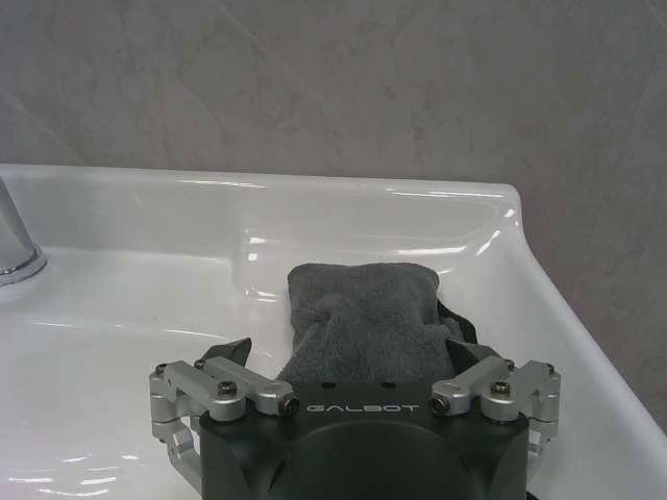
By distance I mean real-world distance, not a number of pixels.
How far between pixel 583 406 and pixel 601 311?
0.786 ft

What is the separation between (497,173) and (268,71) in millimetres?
190

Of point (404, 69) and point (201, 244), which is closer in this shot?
point (404, 69)

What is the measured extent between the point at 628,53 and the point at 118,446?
0.397 metres

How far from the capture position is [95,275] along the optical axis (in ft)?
1.040

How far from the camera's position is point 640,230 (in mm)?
330

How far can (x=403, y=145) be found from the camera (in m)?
0.310

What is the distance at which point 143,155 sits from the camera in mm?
330

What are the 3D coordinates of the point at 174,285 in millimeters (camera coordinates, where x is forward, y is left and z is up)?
(308, 116, -25)

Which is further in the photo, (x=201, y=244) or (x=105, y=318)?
(x=201, y=244)

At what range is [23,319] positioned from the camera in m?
0.276

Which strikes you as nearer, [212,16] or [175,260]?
[212,16]

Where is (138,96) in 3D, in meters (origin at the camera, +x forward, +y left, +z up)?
(0.307, 0.144, 0.120)

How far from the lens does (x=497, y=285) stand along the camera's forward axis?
0.875 feet

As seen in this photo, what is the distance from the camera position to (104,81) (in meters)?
0.304

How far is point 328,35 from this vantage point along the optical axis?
0.278 metres

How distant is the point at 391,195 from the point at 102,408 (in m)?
0.239

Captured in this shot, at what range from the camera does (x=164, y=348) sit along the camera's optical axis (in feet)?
0.847

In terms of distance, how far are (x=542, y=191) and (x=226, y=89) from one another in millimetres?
257

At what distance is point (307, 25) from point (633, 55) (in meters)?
0.220

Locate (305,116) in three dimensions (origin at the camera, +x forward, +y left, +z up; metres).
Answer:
(0.305, 0.016, 0.103)
